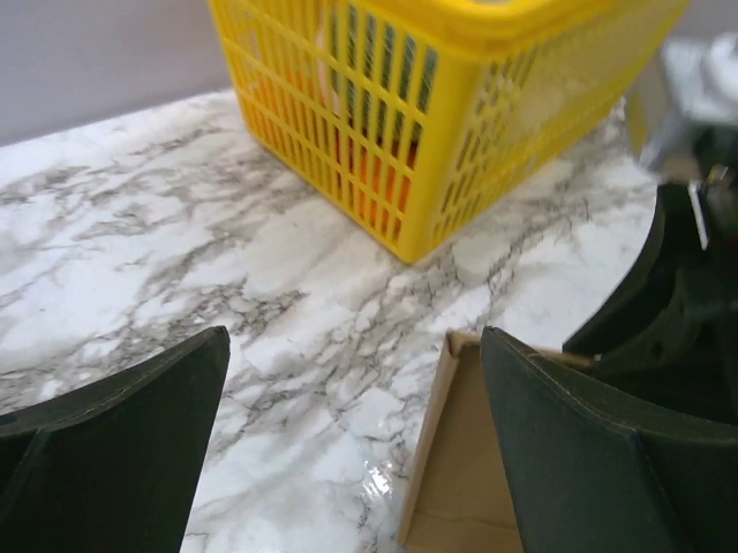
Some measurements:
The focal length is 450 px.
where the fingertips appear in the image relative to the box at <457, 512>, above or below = above
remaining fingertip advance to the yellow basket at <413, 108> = 18.0 cm
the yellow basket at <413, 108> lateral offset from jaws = right by 3.2 cm
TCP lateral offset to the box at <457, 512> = right by 6.2 cm
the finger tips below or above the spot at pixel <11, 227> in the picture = below
